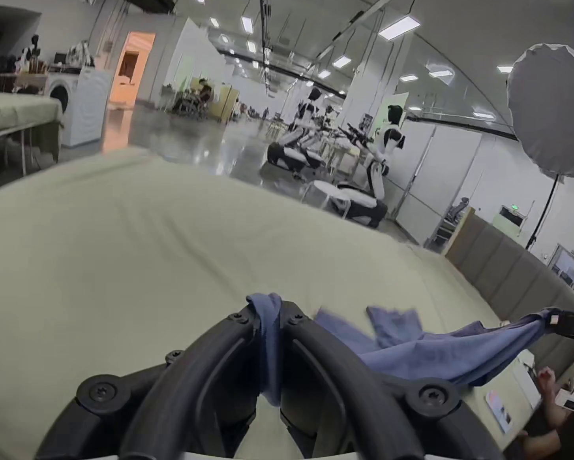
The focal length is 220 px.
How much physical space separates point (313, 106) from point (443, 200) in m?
2.535

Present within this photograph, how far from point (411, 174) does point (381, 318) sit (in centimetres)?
356.3

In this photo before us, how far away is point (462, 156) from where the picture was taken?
7.487ft

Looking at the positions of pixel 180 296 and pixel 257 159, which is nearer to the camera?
pixel 180 296

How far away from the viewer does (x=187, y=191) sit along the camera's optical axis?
27.60 inches

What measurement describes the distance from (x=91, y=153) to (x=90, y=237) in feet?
6.947

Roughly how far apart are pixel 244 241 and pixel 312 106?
3565mm

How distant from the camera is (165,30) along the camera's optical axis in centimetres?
418.3

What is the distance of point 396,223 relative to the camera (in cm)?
345.7

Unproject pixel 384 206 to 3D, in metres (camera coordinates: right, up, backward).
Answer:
(1.240, 0.283, -2.682)

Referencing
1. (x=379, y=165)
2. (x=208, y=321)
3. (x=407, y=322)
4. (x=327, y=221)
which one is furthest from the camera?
(x=379, y=165)

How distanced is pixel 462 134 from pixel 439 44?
206.40 inches

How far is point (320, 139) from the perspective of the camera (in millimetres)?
4921

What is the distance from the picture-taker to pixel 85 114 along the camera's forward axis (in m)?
1.438

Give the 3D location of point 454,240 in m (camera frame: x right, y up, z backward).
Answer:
(1.099, -0.092, -1.213)

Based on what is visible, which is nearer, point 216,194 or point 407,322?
point 407,322

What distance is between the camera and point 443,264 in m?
1.118

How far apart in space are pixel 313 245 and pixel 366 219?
2.171m

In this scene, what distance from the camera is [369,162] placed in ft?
8.478

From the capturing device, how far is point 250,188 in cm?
98.2

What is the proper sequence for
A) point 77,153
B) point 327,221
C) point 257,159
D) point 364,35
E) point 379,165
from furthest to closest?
point 364,35 > point 257,159 > point 379,165 > point 77,153 > point 327,221

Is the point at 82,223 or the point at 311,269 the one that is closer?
the point at 82,223

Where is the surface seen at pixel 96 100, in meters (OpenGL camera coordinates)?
(-1.998, 1.309, -1.493)
